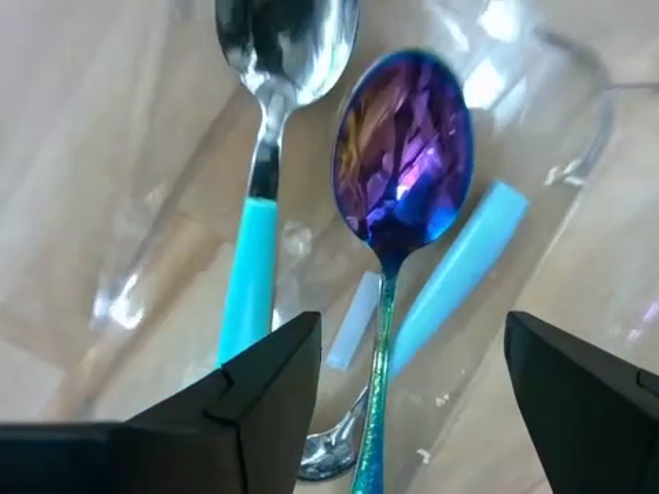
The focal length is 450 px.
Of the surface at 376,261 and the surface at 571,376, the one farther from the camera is the surface at 376,261.
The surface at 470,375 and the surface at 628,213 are 89 mm apart.
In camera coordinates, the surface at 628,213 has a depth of 156 mm.
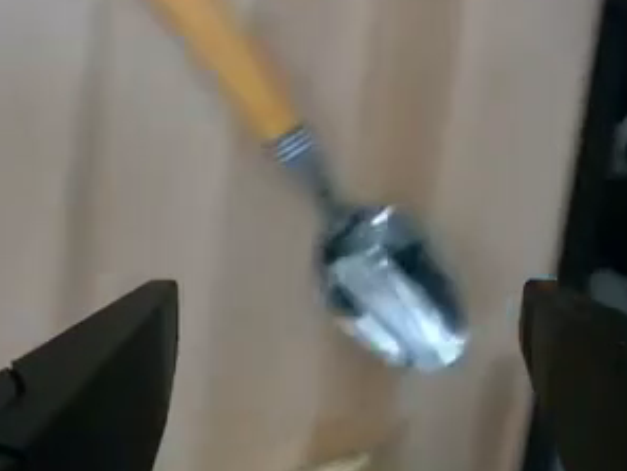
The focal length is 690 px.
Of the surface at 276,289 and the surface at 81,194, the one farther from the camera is the surface at 276,289.
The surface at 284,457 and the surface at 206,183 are 101 mm apart.
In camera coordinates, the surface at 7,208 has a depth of 194 mm.
